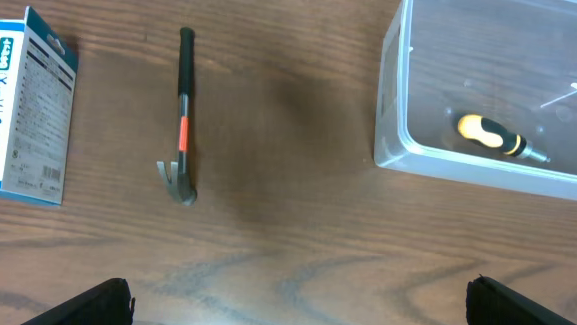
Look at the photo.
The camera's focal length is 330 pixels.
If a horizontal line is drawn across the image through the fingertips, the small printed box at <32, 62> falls above it.
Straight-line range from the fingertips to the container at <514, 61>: 44 cm.
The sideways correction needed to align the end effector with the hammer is 12 cm to the left.
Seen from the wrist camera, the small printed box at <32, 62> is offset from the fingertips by 22 cm to the left.
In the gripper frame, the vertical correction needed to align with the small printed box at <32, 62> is 4 cm up.
